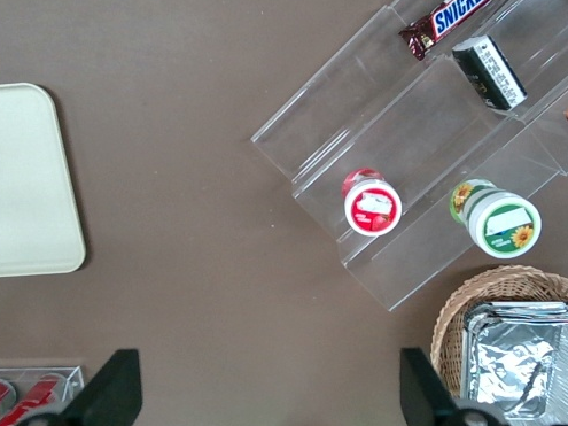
Operator: Point column 374, row 341 is less than 30cm from camera, true?
A: No
B: Yes
Robot: A
Operator: distance from camera to point column 91, row 240?
A: 44cm
B: 31cm
C: 64cm
Robot: C
Operator: Please report the distance between the lens and point column 226, row 269.
A: 64cm
B: 214cm
C: 117cm
Robot: A
Operator: Measure point column 374, row 341 to point column 298, row 411, straight line.
A: 35cm
B: 167cm
C: 77cm
D: 16cm
Robot: D
Operator: Can you tell me which is farther away, point column 339, row 53 or point column 298, row 411?
A: point column 298, row 411
B: point column 339, row 53
Robot: A
Operator: From the camera's point of view, is point column 280, row 307 or point column 295, row 49 farther away?
A: point column 295, row 49
B: point column 280, row 307
Robot: B
